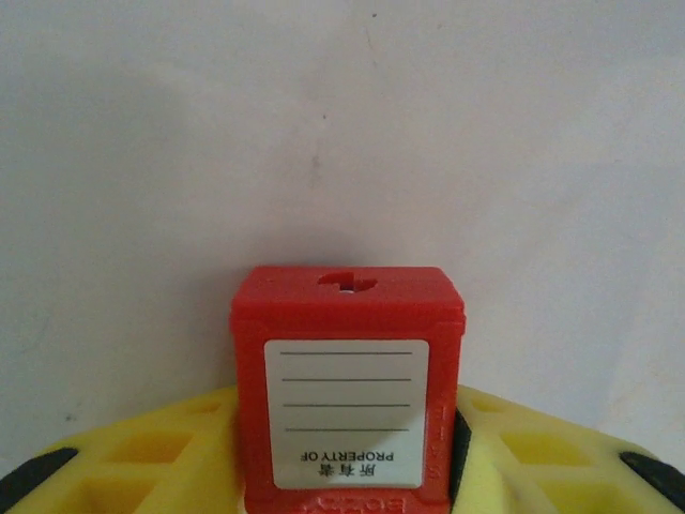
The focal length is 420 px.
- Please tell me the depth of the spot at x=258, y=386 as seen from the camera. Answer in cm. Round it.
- 7 centimetres
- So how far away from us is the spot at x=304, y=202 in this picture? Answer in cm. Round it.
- 9 centimetres
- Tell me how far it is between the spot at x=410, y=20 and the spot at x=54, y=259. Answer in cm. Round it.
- 8 centimetres
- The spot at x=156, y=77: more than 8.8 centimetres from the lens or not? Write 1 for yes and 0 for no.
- 0
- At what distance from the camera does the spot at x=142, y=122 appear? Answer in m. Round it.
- 0.07 metres
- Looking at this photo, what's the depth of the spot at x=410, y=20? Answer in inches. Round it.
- 4 inches
